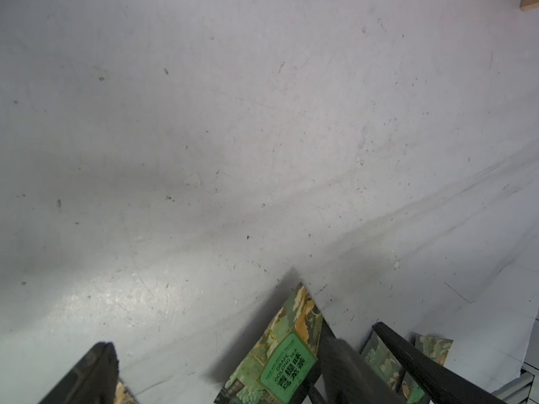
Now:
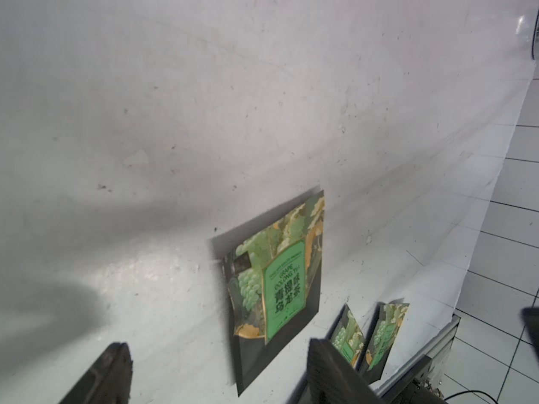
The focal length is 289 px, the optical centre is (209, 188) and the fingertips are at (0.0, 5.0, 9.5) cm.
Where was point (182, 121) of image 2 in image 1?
[224, 154]
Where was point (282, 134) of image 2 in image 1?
[304, 164]
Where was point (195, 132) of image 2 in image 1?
[233, 162]
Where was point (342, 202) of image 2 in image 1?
[364, 227]
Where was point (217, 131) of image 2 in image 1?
[250, 162]
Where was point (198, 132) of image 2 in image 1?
[235, 162]
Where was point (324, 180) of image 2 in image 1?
[345, 204]
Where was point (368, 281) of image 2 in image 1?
[399, 308]
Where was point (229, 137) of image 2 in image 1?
[259, 166]
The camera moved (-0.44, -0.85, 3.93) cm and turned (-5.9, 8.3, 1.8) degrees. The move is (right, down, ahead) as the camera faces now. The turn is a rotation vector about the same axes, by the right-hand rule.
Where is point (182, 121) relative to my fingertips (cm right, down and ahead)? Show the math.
In image 1: (224, 154)
Lens distortion: small
Without the rotation = (224, 154) rotated by (5.9, -8.3, -1.8) degrees = (180, 123)
Parallax in x = 180 − 182 = -2 px, too small to triangulate
Depth ≈ 10.4 cm
Right of the camera = (x − centre x) × depth ÷ focal length = (182 − 209) × 10.4 ÷ 289 = -1.0 cm
Down from the camera = (y − centre y) × depth ÷ focal length = (121 − 188) × 10.4 ÷ 289 = -2.4 cm
Offset = (right, down, depth) − fingertips = (-1.0, -2.4, 10.4) − (0.0, 5.0, 9.5) = (-1.0, -7.4, 0.9) cm
Would closing now pinch that exact spot? no
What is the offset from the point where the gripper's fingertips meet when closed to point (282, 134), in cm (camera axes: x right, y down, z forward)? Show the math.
In image 1: (304, 164)
Lens distortion: small
Without the rotation = (304, 164) rotated by (5.9, -8.3, -1.8) degrees = (259, 133)
Parallax in x = 259 − 282 = -23 px
Pixels from centre = 259 − 209 = 50 px
Depth = (focal length × move right − pixels from centre × move ahead) ÷ parallax = (289 × (-0.44) − 50 × 3.93) ÷ (-23) = (-127.16 − 196.5) ÷ (-23) = -323.66 ÷ (-23) = 14.1 cm
Right of the camera = (x − centre x) × depth ÷ focal length = (282 − 209) × 14.1 ÷ 289 = 3.6 cm
Down from the camera = (y − centre y) × depth ÷ focal length = (134 − 188) × 14.1 ÷ 289 = -2.6 cm
Offset = (right, down, depth) − fingertips = (3.6, -2.6, 14.1) − (0.0, 5.0, 9.5) = (3.6, -7.6, 4.6) cm
Would closing now pinch that exact spot? no
